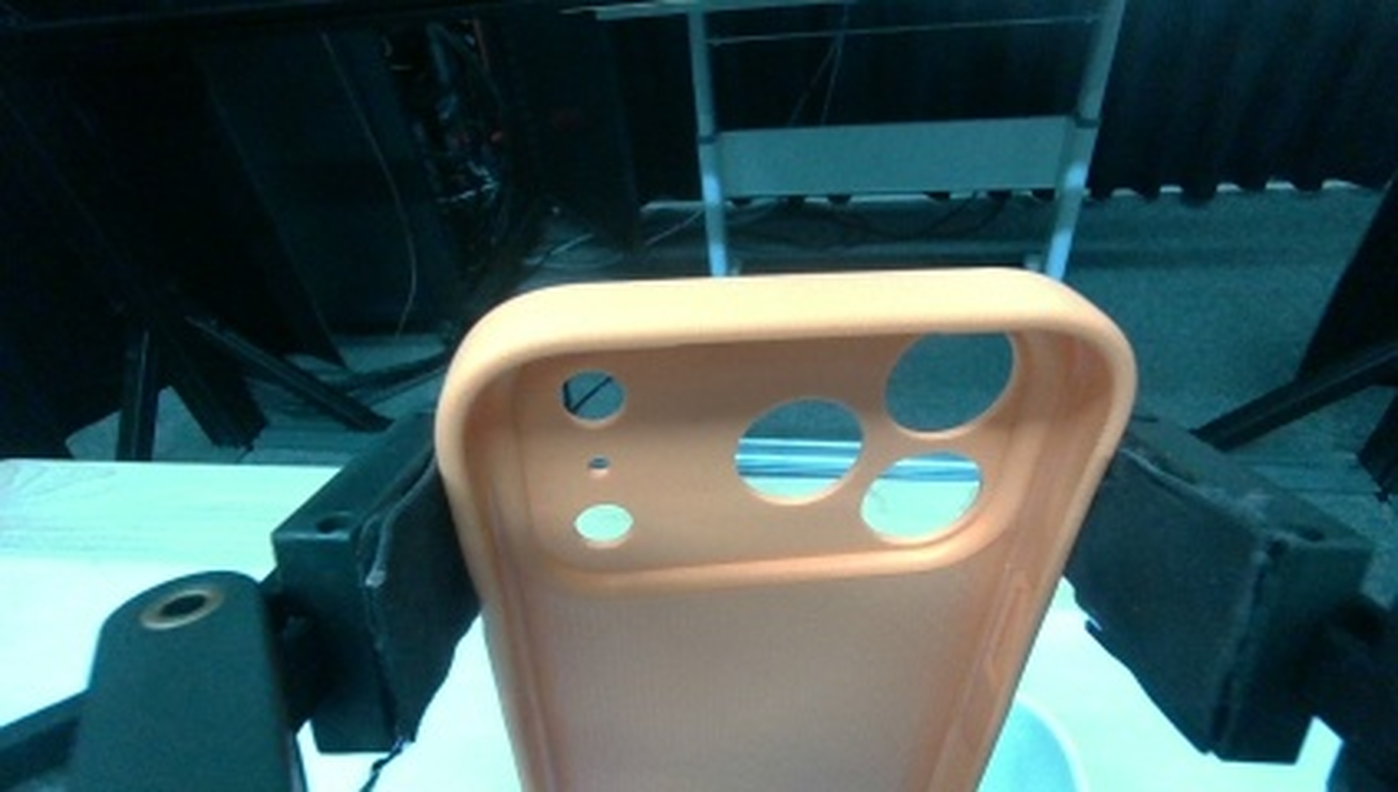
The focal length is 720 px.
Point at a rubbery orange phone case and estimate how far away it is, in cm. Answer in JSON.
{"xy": [743, 645], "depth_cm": 9.6}
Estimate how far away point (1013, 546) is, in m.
0.091
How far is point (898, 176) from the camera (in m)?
1.505
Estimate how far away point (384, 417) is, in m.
1.439
